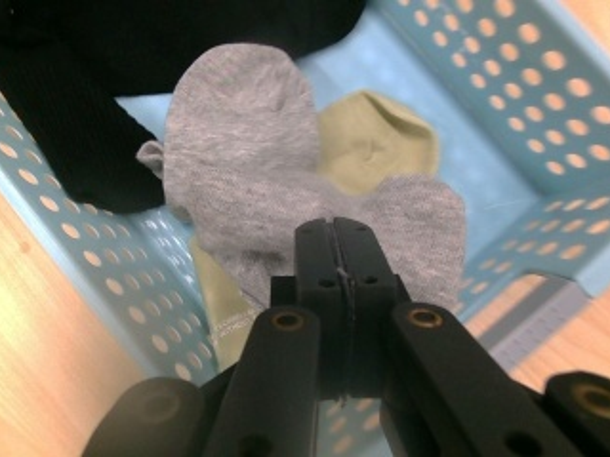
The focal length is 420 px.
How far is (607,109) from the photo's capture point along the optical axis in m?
0.168

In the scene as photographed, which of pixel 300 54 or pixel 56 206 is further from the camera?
pixel 300 54

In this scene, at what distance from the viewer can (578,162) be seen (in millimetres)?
201

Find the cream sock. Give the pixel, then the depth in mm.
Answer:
[376, 143], 231 mm

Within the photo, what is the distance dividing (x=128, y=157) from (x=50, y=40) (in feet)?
0.269

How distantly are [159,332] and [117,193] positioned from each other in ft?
0.271

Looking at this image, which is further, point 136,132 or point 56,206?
point 136,132

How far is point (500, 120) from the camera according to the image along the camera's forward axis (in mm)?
225

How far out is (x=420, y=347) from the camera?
0.064 m

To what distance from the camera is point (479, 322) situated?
175 millimetres

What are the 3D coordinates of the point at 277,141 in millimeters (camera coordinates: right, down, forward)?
(-14, -44, 208)

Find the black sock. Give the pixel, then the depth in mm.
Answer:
(126, 65), 237 mm

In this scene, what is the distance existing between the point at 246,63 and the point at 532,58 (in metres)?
0.137

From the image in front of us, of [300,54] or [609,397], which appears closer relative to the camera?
[609,397]

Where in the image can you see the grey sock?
(271,172)

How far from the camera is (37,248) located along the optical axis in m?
0.240

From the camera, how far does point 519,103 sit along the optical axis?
20.5 centimetres

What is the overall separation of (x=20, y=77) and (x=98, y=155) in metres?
0.060

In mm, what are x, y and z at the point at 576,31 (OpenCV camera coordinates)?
(102, -74, 157)

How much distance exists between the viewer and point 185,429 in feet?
0.167
